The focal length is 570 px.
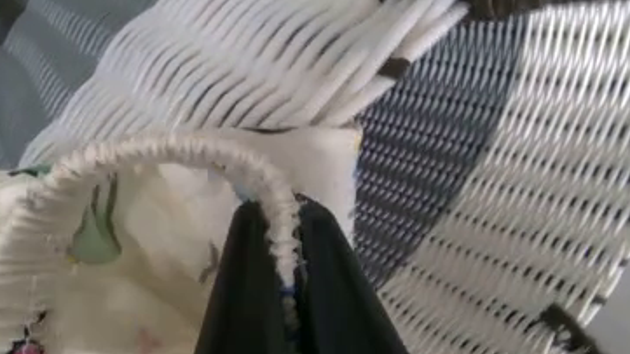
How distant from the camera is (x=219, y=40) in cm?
19.9

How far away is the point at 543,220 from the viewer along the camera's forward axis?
476 millimetres

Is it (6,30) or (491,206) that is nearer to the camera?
(6,30)

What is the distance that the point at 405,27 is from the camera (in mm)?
161

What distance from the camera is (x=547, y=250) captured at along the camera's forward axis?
45.7cm

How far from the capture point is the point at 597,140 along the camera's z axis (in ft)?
1.61

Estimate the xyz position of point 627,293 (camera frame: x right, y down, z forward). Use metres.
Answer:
(0.488, 0.188, 0.964)

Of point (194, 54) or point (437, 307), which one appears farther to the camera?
point (437, 307)

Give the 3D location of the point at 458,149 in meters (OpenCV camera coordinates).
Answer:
(0.127, -0.025, 0.549)

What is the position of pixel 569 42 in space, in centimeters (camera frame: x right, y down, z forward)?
(20.0, -10.6, 49.8)

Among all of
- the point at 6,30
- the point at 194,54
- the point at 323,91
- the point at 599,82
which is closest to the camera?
the point at 323,91

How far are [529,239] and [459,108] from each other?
14.8cm

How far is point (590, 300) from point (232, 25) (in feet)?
1.10

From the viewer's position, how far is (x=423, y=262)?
1.609 ft

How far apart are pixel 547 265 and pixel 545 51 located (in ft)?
0.60

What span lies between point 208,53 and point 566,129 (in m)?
0.39

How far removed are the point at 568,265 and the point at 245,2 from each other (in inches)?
13.34

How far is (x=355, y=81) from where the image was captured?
157 millimetres

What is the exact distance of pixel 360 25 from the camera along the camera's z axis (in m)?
0.17

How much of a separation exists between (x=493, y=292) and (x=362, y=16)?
32.6cm

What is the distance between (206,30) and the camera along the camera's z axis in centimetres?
20.8

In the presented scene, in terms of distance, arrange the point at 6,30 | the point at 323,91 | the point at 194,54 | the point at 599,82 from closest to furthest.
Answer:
the point at 323,91, the point at 194,54, the point at 6,30, the point at 599,82

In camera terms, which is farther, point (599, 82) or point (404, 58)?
point (599, 82)
